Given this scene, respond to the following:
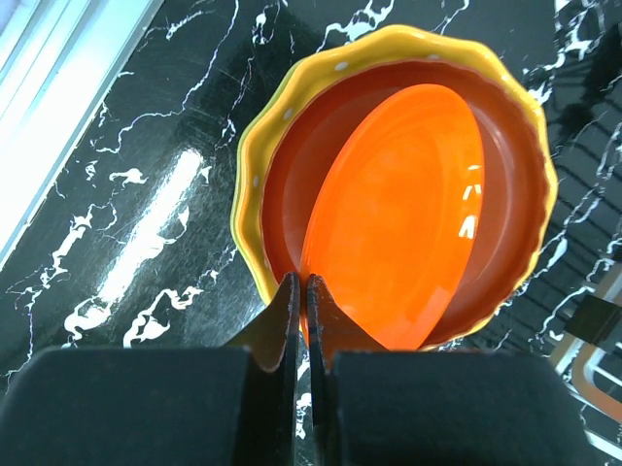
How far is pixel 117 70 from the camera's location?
23.5 cm

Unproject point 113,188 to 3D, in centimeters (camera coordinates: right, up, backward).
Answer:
(-13.1, 3.2, -24.8)

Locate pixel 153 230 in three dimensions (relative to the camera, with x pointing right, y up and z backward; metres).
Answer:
(-0.109, 0.004, -0.258)

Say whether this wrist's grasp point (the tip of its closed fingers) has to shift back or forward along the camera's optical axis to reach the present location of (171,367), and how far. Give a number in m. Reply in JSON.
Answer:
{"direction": "back", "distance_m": 0.116}

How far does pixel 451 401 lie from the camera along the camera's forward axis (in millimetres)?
31

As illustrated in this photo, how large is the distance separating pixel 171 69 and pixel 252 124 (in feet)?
0.268

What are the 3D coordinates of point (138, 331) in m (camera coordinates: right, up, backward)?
(-0.125, -0.068, -0.270)

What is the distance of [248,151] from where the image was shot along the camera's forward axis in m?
0.201

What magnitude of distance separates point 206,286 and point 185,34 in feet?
0.549

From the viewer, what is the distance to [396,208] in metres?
0.183

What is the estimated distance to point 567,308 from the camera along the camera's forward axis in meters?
0.325

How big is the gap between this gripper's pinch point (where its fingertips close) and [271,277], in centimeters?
7.2

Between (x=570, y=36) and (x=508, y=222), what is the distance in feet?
0.517

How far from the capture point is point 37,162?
239mm

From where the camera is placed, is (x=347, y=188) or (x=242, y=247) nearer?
(x=347, y=188)

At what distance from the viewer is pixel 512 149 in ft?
0.747

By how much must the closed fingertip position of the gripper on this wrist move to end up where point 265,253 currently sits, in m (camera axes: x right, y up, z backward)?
(-0.024, 0.010, -0.063)

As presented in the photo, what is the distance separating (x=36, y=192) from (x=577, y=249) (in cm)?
41.0

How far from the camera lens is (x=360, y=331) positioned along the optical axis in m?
0.089

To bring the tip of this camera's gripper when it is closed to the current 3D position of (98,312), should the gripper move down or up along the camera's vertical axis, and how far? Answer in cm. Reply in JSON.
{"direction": "down", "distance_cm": 3.4}

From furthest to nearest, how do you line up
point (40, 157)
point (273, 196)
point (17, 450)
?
point (40, 157) → point (273, 196) → point (17, 450)

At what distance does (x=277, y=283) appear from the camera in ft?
0.716

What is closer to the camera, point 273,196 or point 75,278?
point 273,196

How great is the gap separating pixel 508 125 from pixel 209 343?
248 mm

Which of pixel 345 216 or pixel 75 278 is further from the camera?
pixel 75 278

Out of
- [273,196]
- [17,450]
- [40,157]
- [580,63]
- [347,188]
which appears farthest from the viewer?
[580,63]

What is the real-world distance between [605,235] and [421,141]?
0.245m
